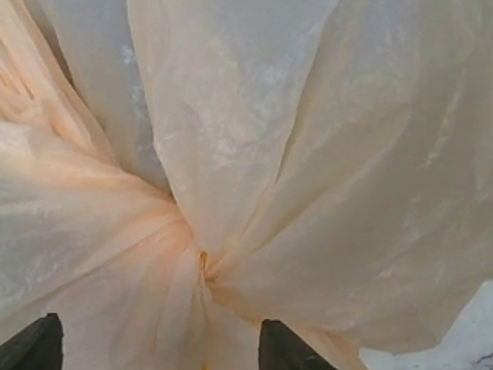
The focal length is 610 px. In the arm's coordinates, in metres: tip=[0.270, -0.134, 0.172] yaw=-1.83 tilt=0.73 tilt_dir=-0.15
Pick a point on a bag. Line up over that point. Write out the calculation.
Bag: at (310, 131)
Where the gripper would land: (171, 312)
Gap right in the image ≈ 0.036 m
Gap up in the image ≈ 0.050 m
Image right, in the arm's axes = (cos(yaw), sin(yaw)) = (cos(-1.83), sin(-1.83)) = (-0.256, -0.967)
Image up, in the arm's axes = (-sin(yaw), cos(yaw)) = (0.967, -0.256)
Move = gap right * image right + gap up * image up = 0.036 * (-0.256, -0.967) + 0.050 * (0.967, -0.256) = (0.039, -0.048) m
Target = tip + move = (0.270, -0.134) + (0.039, -0.048) = (0.309, -0.182) m
Distance to move = sqrt(0.039^2 + (-0.048)^2) = 0.062 m
Lined up before the move (within 0.02 m)? 0.062 >= 0.02, so no
